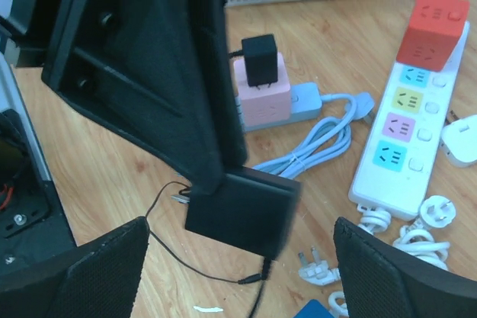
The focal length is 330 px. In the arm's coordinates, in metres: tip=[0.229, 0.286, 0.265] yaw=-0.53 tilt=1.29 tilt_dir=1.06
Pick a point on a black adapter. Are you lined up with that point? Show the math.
Black adapter: at (260, 46)
Spot straight below the gripper: (240, 224)
Gap right in the image ≈ 0.004 m
Gap up in the image ≈ 0.219 m
Image right, in the arm's axes = (cos(yaw), sin(yaw)) = (cos(-0.53), sin(-0.53)) = (0.863, -0.506)
Image up, in the arm's axes = (-sin(yaw), cos(yaw)) = (0.506, 0.863)
Move = gap right × image right + gap up × image up = 0.004 × (0.863, -0.506) + 0.219 × (0.506, 0.863) = (0.114, 0.187) m
New position = tip + move = (0.229, 0.286) + (0.114, 0.187) = (0.343, 0.473) m
Distance to move = √(0.114² + 0.187²) = 0.219 m
Lined up (within 0.02 m)? 0.219 ≥ 0.02, so no
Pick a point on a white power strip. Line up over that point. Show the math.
White power strip: at (398, 155)
Spot straight below the gripper: (240, 224)
Gap right in the image ≈ 0.161 m
Gap up in the image ≈ 0.143 m
Image right, in the arm's axes = (cos(yaw), sin(yaw)) = (cos(-0.53), sin(-0.53)) = (0.863, -0.506)
Image up, in the arm's axes = (-sin(yaw), cos(yaw)) = (0.506, 0.863)
Move = gap right × image right + gap up × image up = 0.161 × (0.863, -0.506) + 0.143 × (0.506, 0.863) = (0.211, 0.042) m
New position = tip + move = (0.229, 0.286) + (0.211, 0.042) = (0.440, 0.328) m
Distance to move = √(0.211² + 0.042²) = 0.215 m
Lined up before the move (within 0.02 m)? 0.215 ≥ 0.02, so no
